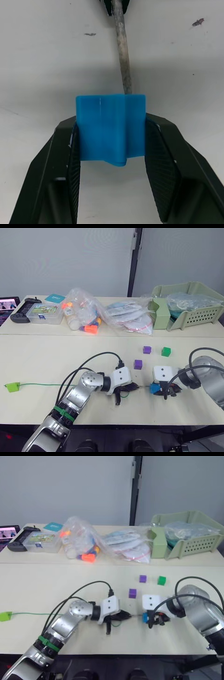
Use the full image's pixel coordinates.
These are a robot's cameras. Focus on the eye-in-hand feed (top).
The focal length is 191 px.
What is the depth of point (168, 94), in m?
0.10
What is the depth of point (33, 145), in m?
0.10
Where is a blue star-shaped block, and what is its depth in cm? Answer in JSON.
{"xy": [111, 132], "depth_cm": 7.8}
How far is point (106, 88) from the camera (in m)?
0.10
